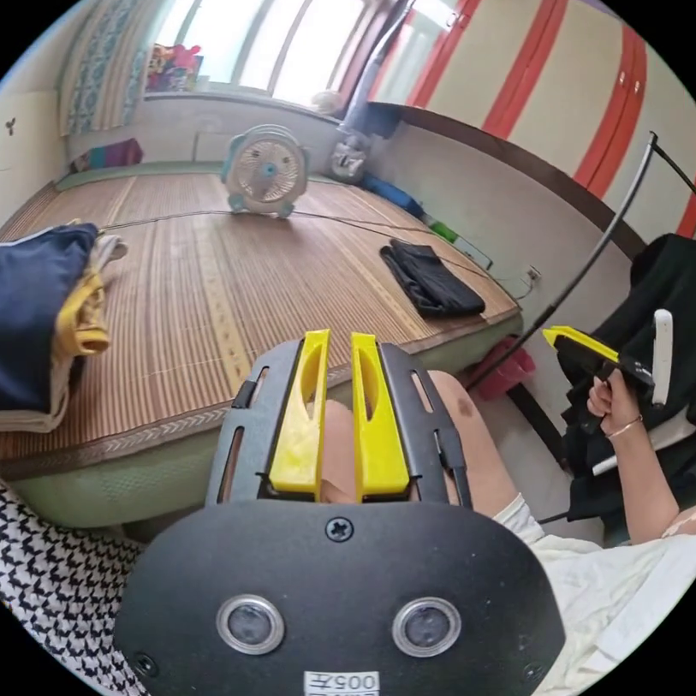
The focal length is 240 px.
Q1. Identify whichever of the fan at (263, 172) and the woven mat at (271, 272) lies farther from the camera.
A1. My answer is the fan.

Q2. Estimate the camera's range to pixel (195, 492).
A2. Looks like 29.1 cm.

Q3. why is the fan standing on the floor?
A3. it's not on the floor, it's standing on the bed.

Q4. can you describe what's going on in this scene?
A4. it's a bedroom seen through a fisheye lens, with a big bed by a window and tall cabinets along the right wall. folded clothes and a small appliance sit on the bed. someone sitting beside it is holding a second gripper off to the right.

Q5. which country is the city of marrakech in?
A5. morocco

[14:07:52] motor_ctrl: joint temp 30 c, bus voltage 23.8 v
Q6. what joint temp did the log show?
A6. 30 c

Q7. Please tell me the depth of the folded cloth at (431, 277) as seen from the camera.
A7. The depth is 82.9 cm.

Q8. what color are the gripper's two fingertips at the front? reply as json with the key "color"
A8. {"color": "yellow"}

